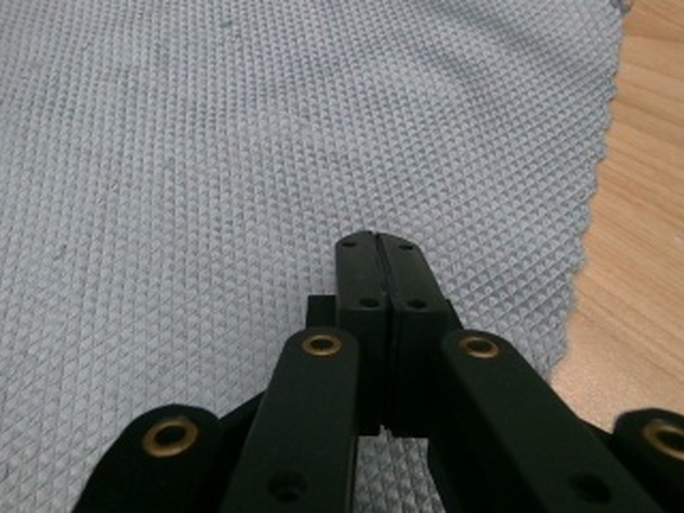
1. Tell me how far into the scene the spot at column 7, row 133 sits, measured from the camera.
It's 12.3 centimeters away.
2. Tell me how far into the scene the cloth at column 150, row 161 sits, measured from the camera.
It's 11.8 centimeters away.
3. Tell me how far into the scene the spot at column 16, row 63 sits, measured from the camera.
It's 14.0 centimeters away.
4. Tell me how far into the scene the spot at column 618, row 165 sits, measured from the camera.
It's 13.3 centimeters away.
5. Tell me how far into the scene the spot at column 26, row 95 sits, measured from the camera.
It's 13.3 centimeters away.
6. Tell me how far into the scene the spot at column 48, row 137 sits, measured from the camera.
It's 12.3 centimeters away.
